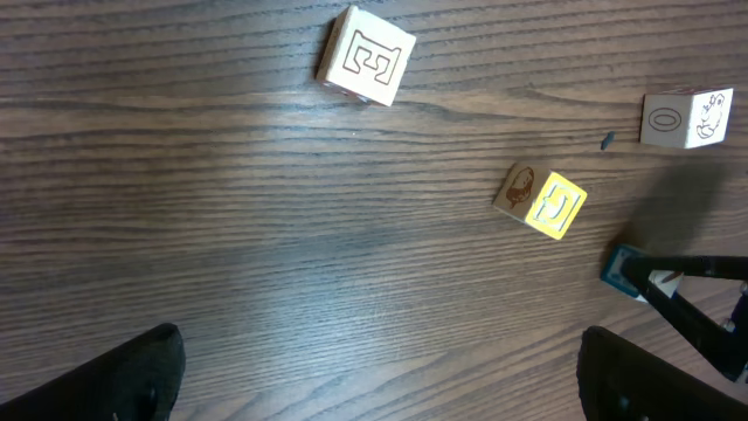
1. Estimate how much forward motion is left before the fingertips draw level with the lettered block at <541, 199>. Give it in cm. Digits only.
10.9
2. How far to the left or right of where the gripper is pointing is the lettered block at <541, 199>, in cm? Digits only. Positive means right.
8.7
